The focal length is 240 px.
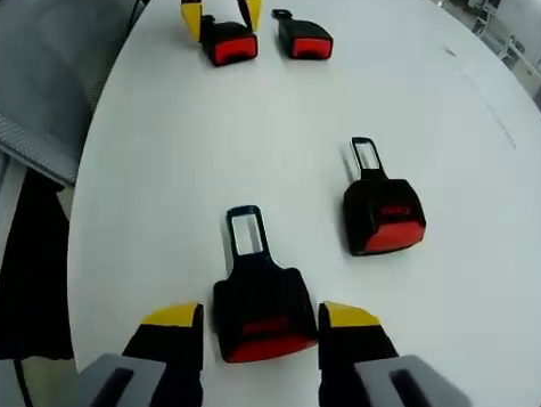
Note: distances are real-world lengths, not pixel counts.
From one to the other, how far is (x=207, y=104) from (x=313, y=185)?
11.6 centimetres

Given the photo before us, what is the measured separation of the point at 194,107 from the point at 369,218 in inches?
6.52

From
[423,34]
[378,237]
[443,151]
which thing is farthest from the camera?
[423,34]

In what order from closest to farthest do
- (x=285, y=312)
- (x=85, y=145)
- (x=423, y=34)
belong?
1. (x=285, y=312)
2. (x=85, y=145)
3. (x=423, y=34)

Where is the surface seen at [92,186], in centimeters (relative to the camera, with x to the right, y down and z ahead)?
(-13.8, -1.4, 15.2)

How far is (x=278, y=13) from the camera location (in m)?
0.29

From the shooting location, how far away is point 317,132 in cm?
19.0

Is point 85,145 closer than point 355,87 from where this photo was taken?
Yes

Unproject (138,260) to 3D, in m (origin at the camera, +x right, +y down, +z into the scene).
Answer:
(-0.083, 0.036, 0.134)

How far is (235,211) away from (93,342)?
0.13 meters

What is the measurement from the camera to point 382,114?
21.2 cm

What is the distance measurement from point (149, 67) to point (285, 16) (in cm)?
21.3

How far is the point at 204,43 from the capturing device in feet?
0.71

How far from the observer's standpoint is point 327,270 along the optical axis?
14.3 cm

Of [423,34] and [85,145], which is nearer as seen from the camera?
[85,145]

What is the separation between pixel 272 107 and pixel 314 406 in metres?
0.23

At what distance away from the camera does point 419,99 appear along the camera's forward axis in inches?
9.32

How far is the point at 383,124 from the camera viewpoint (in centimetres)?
20.5

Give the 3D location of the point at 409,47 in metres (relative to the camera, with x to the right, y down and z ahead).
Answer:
(0.258, -0.279, 0.317)

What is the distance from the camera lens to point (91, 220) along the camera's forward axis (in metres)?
0.14

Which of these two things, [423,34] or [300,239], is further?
[423,34]

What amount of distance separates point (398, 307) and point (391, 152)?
12.7 centimetres

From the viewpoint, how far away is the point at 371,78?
0.788 ft
